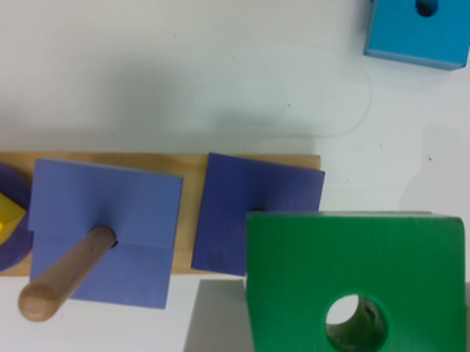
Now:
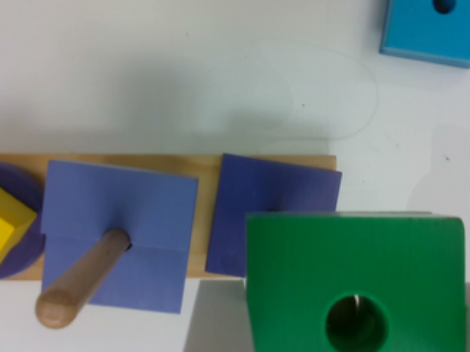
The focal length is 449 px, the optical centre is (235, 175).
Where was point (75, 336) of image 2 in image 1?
[64, 331]
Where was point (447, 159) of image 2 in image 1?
[429, 159]
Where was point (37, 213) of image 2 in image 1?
[26, 210]
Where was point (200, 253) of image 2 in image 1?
[187, 250]
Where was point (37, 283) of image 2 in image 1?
[25, 279]
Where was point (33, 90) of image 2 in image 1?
[22, 89]
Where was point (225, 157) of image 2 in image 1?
[211, 156]
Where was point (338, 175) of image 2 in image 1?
[322, 174]
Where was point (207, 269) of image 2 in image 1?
[193, 265]
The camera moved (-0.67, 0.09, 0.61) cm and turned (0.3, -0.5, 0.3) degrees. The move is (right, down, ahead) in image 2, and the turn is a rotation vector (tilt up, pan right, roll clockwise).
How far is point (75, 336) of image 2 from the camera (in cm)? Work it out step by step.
Same point in image 1: (64, 331)
Lens distortion: small
With the camera's turn undone = (64, 331) rotated by (-0.3, 0.5, -0.3) degrees = (69, 334)
Disparity in x = 69 - 75 = -6 px, too small to triangulate
Estimated depth ≈ 31.9 cm
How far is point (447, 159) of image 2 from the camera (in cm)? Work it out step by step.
Same point in image 1: (429, 159)
Lens distortion: small
With the camera's turn undone = (429, 159) rotated by (-0.3, 0.5, -0.3) degrees = (434, 160)
Disparity in x = 434 - 447 = -13 px
Pixels from centre = 434 - 235 = 199 px
Depth = (focal length · move right - pixels from centre · move ahead) / disparity = (449 · (-0.67) - 199 · 0.61) / (-13) = (-300.83 - 121.39) / (-13) = -422.22 / (-13) = 32.5 cm
